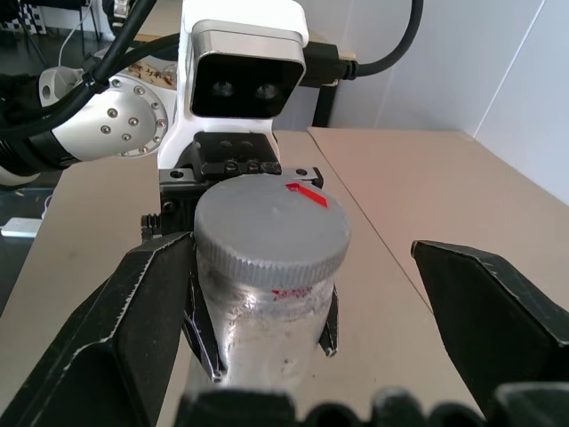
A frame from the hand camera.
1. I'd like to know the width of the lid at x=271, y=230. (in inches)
about 1.8 inches
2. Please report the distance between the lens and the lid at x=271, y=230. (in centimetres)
about 10.0 centimetres
